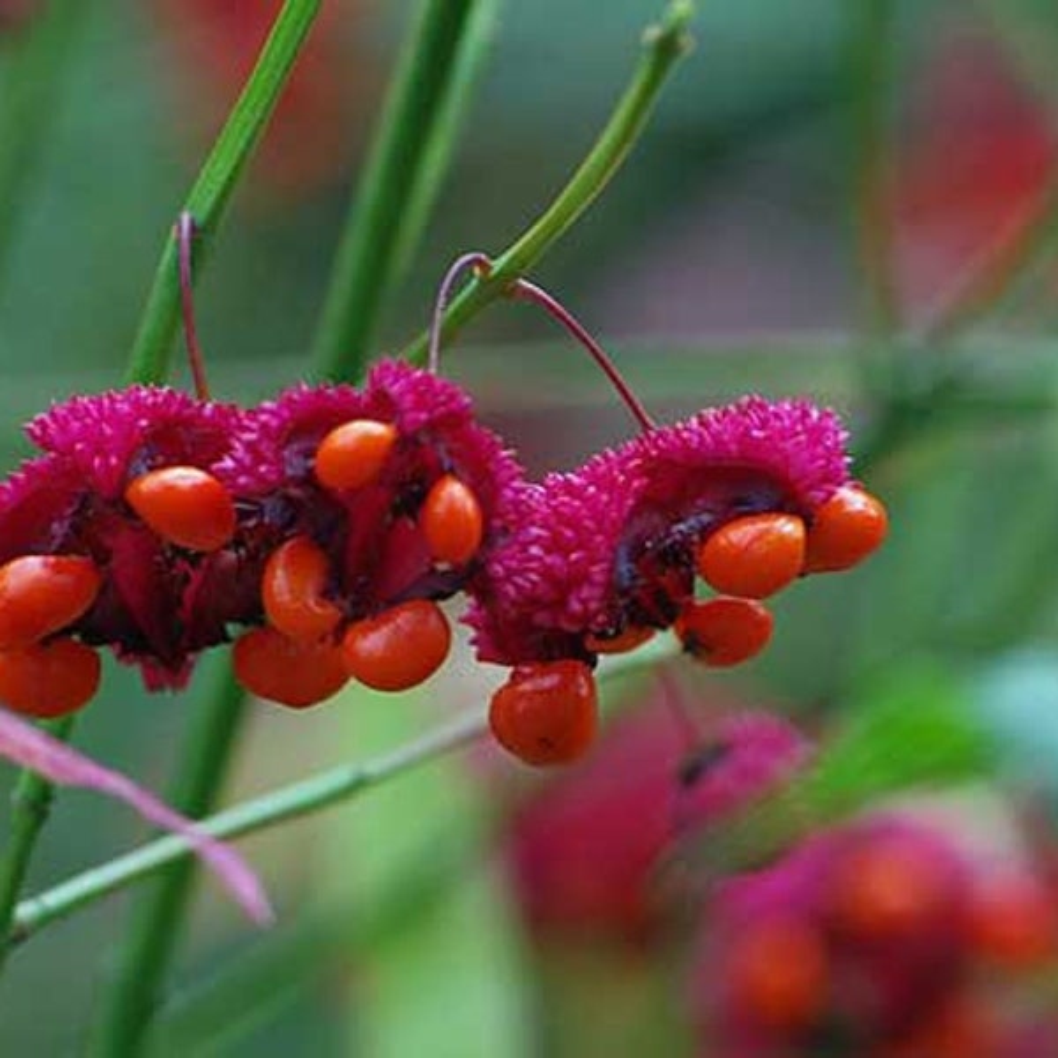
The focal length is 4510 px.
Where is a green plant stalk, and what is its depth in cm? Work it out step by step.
Pixel: (284, 806)
Opposite edges: (14, 917), (670, 648)
Size in pixels = √((670 - 14)² + (917 - 648)²) = 709 px
True size ≈ 3.9 cm
Depth = focal length · true size / size in pixels = 4510 · 3.9 / 709 = 24.8 cm
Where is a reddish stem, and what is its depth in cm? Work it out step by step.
Pixel: (549, 307)
Opposite edges: (441, 281), (653, 420)
Size in pixels = √((653 - 441)² + (420 - 281)²) = 254 px
True size ≈ 1.3 cm
Depth = focal length · true size / size in pixels = 4510 · 1.3 / 254 = 23.1 cm
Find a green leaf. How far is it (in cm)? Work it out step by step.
Pixel: (864, 766)
Opposite edges: (702, 864), (967, 702)
Size in pixels = √((967 - 702)² + (864 - 702)²) = 311 px
True size ≈ 2.1 cm
Depth = focal length · true size / size in pixels = 4510 · 2.1 / 311 = 30.5 cm
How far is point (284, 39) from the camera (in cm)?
22.3
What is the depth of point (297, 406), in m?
0.21
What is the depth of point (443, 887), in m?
0.36
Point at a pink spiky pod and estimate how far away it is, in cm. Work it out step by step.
Pixel: (644, 524)
Opposite edges: (471, 626), (834, 415)
Size in pixels = √((834 - 471)² + (626 - 415)²) = 420 px
True size ≈ 2.0 cm
Depth = focal length · true size / size in pixels = 4510 · 2.0 / 420 = 21.5 cm
